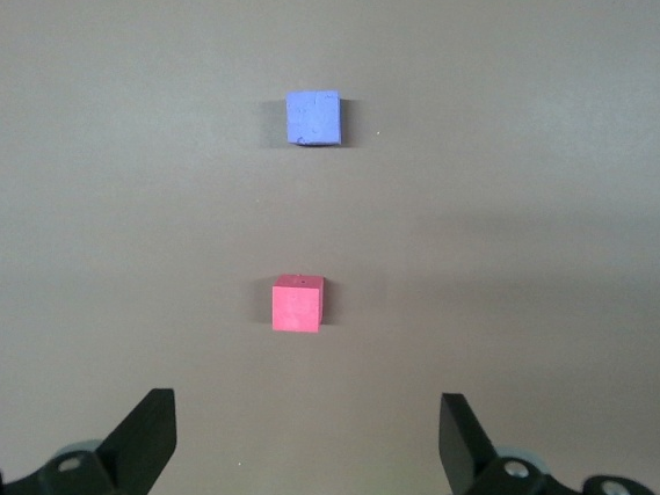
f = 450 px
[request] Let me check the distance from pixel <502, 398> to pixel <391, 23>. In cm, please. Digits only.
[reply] 53.2
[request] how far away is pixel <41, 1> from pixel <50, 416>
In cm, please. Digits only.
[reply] 59.2
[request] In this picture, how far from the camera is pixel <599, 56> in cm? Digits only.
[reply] 54.8
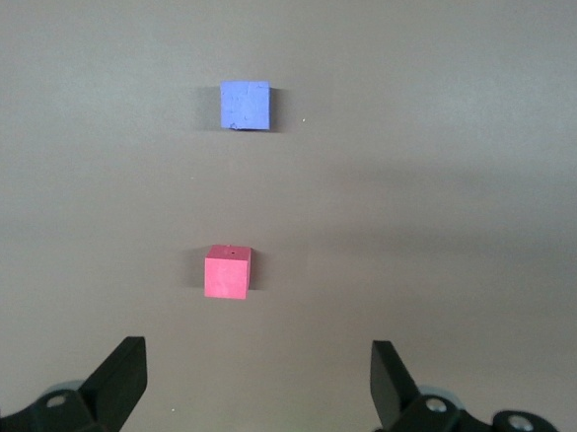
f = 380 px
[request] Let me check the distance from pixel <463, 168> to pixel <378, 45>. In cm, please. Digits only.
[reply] 21.6
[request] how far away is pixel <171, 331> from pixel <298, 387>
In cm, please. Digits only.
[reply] 23.3
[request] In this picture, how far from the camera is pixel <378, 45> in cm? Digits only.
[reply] 52.8
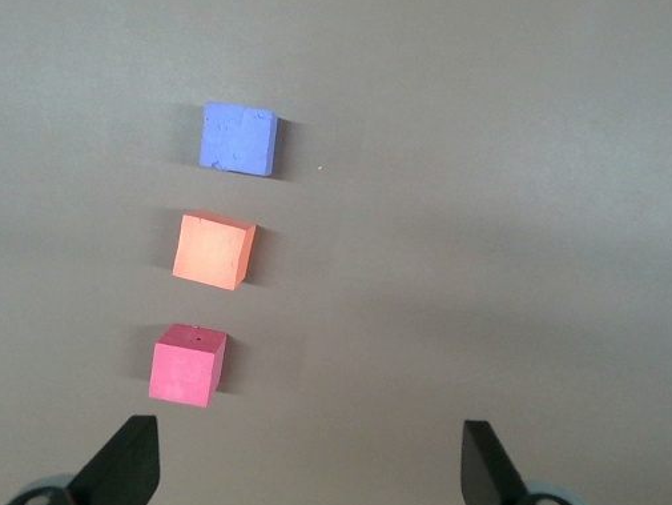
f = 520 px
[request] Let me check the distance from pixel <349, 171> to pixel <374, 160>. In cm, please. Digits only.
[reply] 2.8
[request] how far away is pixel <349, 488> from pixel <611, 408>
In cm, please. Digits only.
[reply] 32.0
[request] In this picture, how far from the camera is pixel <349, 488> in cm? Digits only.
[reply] 60.5
